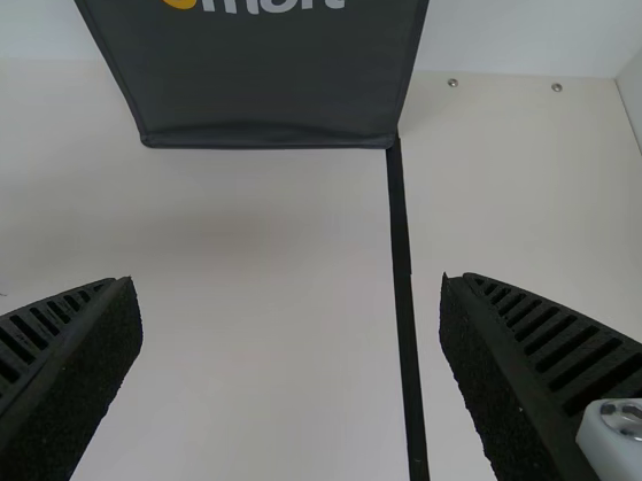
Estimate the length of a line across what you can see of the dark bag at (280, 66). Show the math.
Actual size ≈ 28.8 cm
Edge pixels: (109, 66), (411, 66)
Size in the image = 411 − 109 = 302 px
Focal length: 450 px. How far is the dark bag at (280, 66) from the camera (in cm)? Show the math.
Distance from the camera = focal length × actual size / size in the image = 450 × 28.8 / 302 = 42.9 cm
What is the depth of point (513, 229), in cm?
50.2
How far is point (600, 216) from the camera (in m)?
0.516
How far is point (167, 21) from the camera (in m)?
0.373
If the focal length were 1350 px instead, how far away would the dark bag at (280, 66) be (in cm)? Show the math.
Distance from the camera = focal length × actual size / size in the image = 1350 × 28.8 / 302 = 128.7 cm
